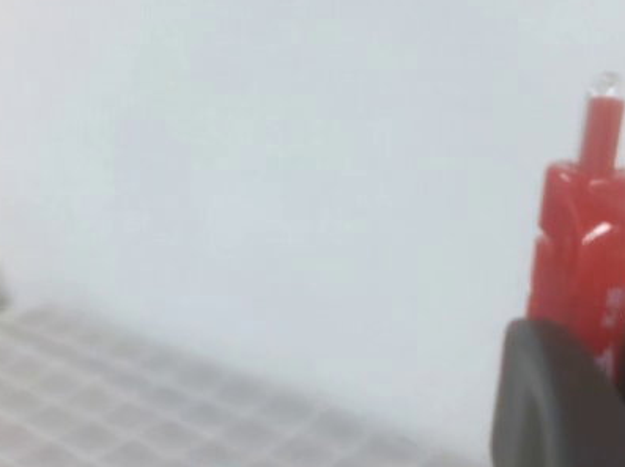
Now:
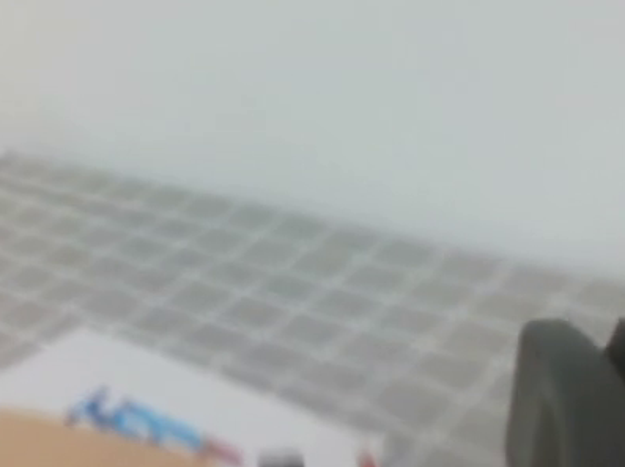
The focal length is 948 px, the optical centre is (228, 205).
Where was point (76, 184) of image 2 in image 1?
[108, 347]
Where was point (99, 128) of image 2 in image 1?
[138, 294]
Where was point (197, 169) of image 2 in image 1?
[234, 349]
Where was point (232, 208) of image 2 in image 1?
[267, 395]
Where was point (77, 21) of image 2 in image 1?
[127, 188]
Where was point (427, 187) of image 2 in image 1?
[476, 406]
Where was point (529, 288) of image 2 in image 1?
out of view
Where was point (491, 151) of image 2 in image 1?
hidden
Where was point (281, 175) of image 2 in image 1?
[321, 369]
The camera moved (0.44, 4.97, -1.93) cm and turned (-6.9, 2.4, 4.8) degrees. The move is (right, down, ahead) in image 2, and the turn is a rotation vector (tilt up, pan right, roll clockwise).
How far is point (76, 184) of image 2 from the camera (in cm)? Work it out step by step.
Same point in image 1: (108, 347)
Lens distortion: small
Corrected for the turn = (108, 347) rotated by (6.9, -2.4, -4.8) degrees = (77, 244)
Disparity in y = 244 − 184 = 60 px
Pixels from centre = 244 − 205 = 39 px
Depth = (focal length × move down − pixels from centre × move ahead) ÷ disparity = (948 × 4.97 − 39 × (-1.93)) ÷ 60 = (4711.56 − (-75.27)) ÷ 60 = 4786.83 ÷ 60 = 79.8 cm
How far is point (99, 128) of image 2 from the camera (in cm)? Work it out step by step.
Same point in image 1: (138, 294)
Lens distortion: small
Corrected for the turn = (138, 294) rotated by (6.9, -2.4, -4.8) degrees = (101, 189)
Disparity in y = 189 − 128 = 61 px
Pixels from centre = 189 − 205 = -16 px
Depth = (focal length × move down − pixels from centre × move ahead) ÷ disparity = (948 × 4.97 − (-16) × (-1.93)) ÷ 61 = (4711.56 − 30.88) ÷ 61 = 4680.68 ÷ 61 = 76.7 cm
